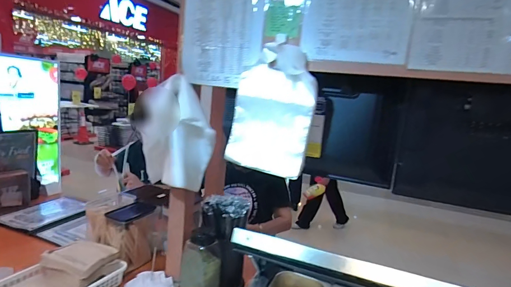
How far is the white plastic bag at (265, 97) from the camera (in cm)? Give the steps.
Edge pixels: (286, 34), (257, 171)
Real span: about 31.1 cm
Apparent span = sqrt((286 - 257)^2 + (171 - 34)^2) = 140 px
Focal length: about 320 px
Distance from the camera = focal length * real span / apparent span = 320 * 31.1 / 140 = 71.1 cm
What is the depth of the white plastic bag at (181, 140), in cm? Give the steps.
Edge pixels: (177, 74), (177, 187)
Real span: about 29.3 cm
Apparent span = 187 - 74 = 113 px
Distance from the camera = focal length * real span / apparent span = 320 * 29.3 / 113 = 83.0 cm
